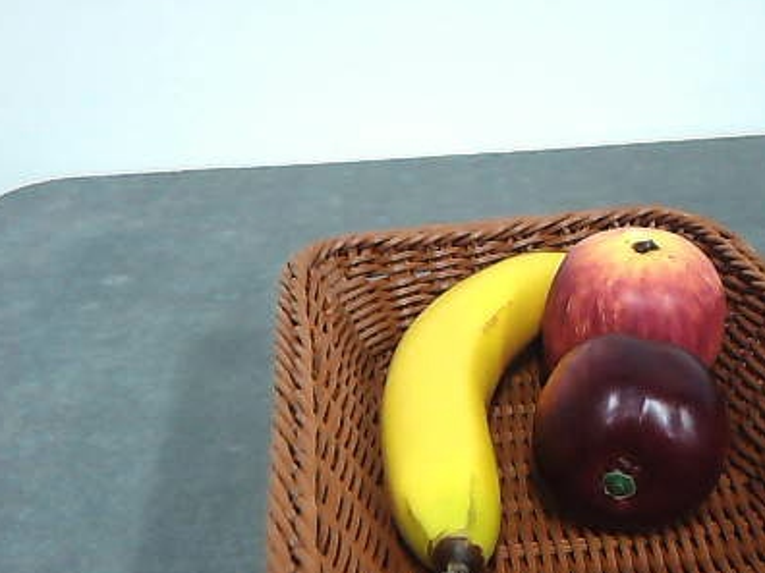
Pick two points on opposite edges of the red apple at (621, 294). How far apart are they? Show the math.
Physical size ≈ 6.5 cm
Edges: (552, 293), (726, 297)
Size in the image = √((726 - 552)² + (297 - 293)²) = 174 px
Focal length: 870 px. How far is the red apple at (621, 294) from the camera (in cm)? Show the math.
Depth = focal length · physical size / size in the image = 870 · 6.5 / 174 = 32.5 cm
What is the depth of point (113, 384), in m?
0.414
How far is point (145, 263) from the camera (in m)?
0.538
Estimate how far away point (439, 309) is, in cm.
35.0
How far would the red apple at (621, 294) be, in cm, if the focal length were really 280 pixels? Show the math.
Depth = focal length · physical size / size in the image = 280 · 6.5 / 174 = 10.5 cm
